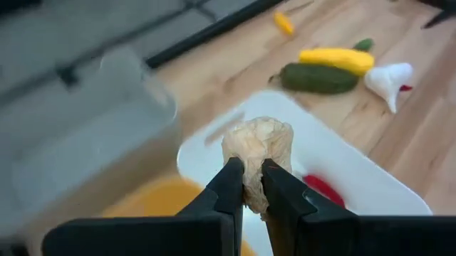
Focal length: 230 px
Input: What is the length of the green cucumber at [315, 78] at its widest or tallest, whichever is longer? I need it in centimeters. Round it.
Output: 13
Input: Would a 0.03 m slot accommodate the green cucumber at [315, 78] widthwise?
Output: No
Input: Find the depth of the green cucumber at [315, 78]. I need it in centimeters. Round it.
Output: 35
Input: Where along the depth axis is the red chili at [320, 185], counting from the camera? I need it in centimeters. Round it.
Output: 27
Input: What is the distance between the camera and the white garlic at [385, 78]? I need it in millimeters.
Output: 336
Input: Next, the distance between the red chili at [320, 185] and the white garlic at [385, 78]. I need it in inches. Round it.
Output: 8
